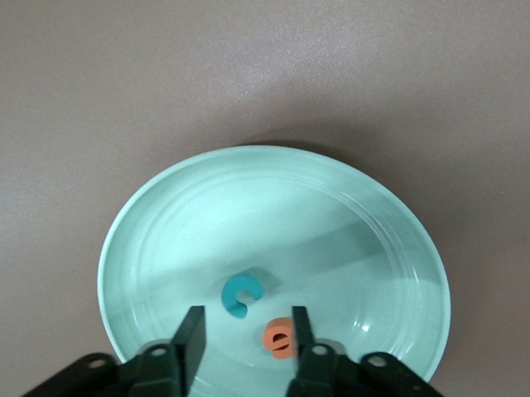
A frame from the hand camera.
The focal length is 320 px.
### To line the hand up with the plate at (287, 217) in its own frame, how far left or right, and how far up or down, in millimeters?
Shift 21 millimeters to the right and 53 millimeters up.

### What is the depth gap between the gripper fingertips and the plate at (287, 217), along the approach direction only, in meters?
Around 0.017 meters forward.

